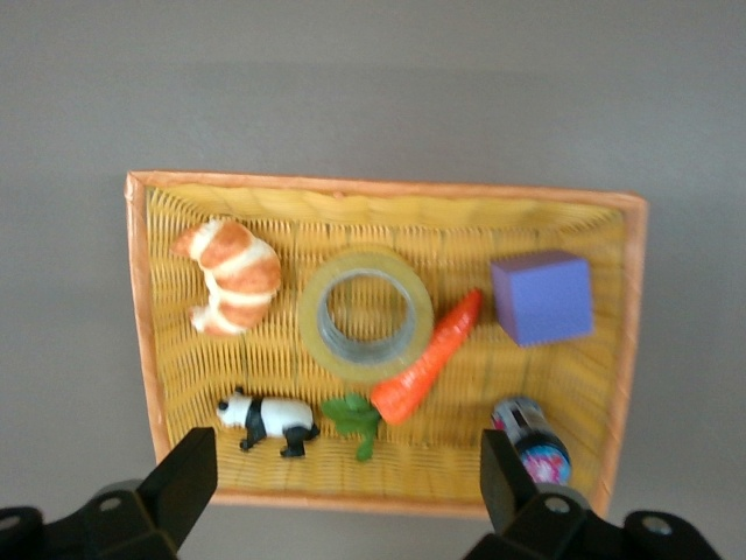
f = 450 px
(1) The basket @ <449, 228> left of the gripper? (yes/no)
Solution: no
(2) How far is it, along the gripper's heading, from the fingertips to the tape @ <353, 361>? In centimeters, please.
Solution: 21.9
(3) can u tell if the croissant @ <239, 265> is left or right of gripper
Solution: left
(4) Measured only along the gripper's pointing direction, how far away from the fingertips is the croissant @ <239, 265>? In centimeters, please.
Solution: 20.4
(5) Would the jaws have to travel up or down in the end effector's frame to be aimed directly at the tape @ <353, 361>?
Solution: down
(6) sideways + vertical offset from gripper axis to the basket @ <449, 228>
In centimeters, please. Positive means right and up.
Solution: [7.4, 9.1]
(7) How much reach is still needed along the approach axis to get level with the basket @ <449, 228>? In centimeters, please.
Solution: 24.5
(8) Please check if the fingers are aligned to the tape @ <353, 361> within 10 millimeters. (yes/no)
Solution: no
